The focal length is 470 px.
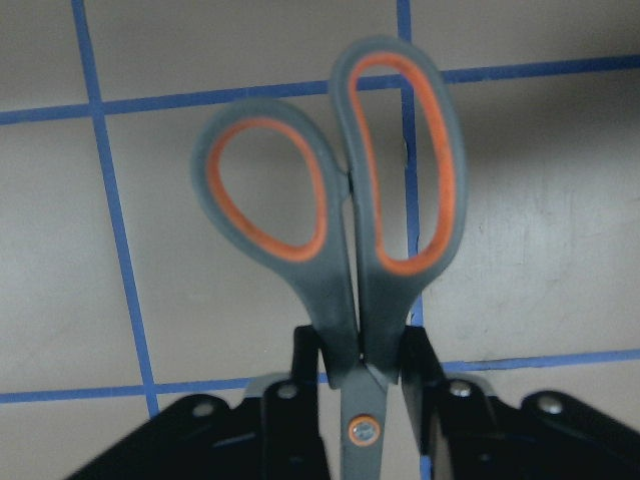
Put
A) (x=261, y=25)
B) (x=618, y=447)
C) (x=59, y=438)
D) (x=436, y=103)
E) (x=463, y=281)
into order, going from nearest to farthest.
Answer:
(x=618, y=447), (x=436, y=103), (x=261, y=25), (x=463, y=281), (x=59, y=438)

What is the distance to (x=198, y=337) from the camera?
40.6 centimetres

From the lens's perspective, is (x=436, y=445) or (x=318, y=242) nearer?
(x=436, y=445)

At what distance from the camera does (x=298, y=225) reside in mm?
381

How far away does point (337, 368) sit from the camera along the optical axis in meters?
0.15

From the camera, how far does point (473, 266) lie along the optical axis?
38.3 centimetres

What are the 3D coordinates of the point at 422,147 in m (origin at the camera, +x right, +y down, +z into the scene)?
(0.080, -0.072, 0.363)

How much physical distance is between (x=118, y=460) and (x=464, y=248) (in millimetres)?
332

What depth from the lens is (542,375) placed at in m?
0.40

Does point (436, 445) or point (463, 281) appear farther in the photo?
point (463, 281)

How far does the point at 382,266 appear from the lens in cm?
14.1

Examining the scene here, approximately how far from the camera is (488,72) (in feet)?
1.15

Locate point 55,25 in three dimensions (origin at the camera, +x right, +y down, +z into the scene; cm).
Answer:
(-19.9, -16.1, 35.4)

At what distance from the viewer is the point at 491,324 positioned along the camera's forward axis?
393 mm

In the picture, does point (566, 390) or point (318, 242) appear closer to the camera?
point (318, 242)

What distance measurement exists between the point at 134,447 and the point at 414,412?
0.249ft

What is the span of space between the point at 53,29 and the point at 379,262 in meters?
0.35

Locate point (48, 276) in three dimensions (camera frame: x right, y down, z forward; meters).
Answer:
(-0.230, 0.030, 0.400)

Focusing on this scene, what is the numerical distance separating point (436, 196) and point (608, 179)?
0.14 metres

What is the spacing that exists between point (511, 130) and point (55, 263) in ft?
1.27

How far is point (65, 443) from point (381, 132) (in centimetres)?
39.8

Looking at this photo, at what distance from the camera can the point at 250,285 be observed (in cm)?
39.4

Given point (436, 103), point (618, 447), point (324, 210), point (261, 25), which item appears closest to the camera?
point (618, 447)
